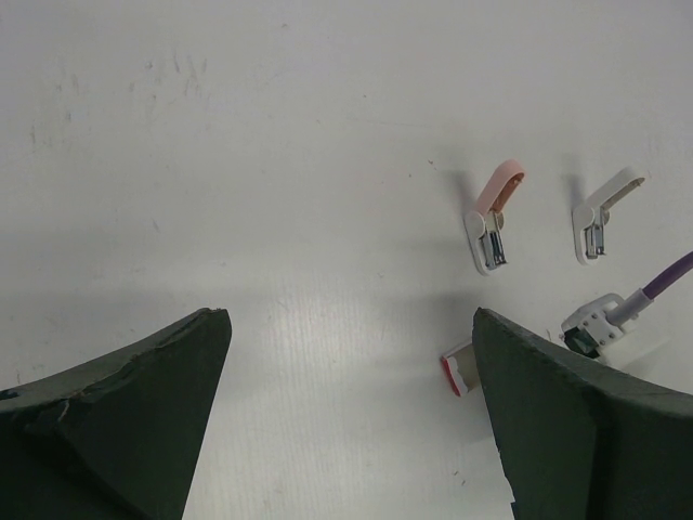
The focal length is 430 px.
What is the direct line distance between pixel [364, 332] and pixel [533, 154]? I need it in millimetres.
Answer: 271 millimetres
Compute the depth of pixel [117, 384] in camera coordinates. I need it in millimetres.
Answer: 83 millimetres
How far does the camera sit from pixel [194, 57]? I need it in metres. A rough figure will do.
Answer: 0.33 metres
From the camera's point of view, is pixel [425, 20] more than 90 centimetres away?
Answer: No
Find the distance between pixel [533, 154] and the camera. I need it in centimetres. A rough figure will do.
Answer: 45 centimetres
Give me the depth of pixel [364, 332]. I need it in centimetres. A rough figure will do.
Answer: 36 centimetres
